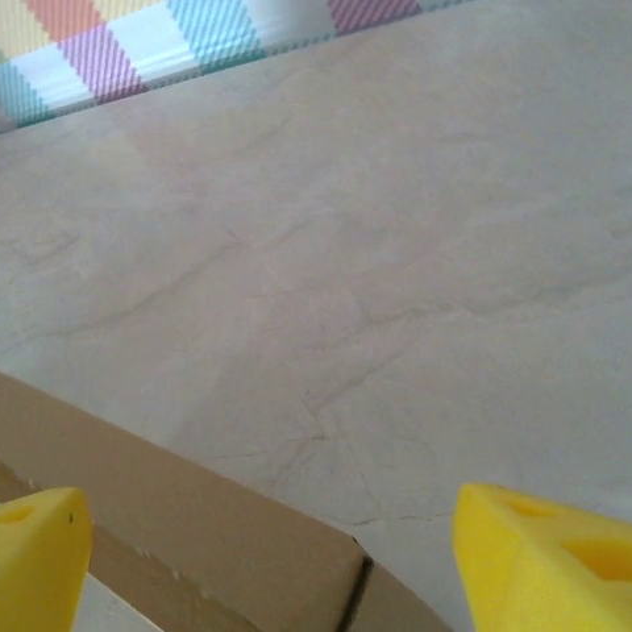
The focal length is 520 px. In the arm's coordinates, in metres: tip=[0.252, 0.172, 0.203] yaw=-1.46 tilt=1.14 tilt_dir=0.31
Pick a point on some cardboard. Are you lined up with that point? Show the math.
Cardboard: at (204, 553)
Spot straight below the gripper: (342, 562)
Offset right in the picture ≈ -0.033 m
Offset up in the picture ≈ 0.003 m
Picture right, in the arm's axes = (cos(yaw), sin(yaw)) = (cos(-1.46), sin(-1.46)) = (0.111, -0.994)
Picture up, in the arm's axes = (-sin(yaw), cos(yaw)) = (0.994, 0.111)
Move = offset right × picture right + offset up × picture up = -0.033 × (0.111, -0.994) + 0.003 × (0.994, 0.111) = (-0.001, 0.033) m
New position = tip + move = (0.252, 0.172) + (-0.001, 0.033) = (0.251, 0.205) m
Length of the move = √((-0.001)² + 0.033²) = 0.033 m
Lined up (within 0.02 m)? 0.033 ≥ 0.02, so no
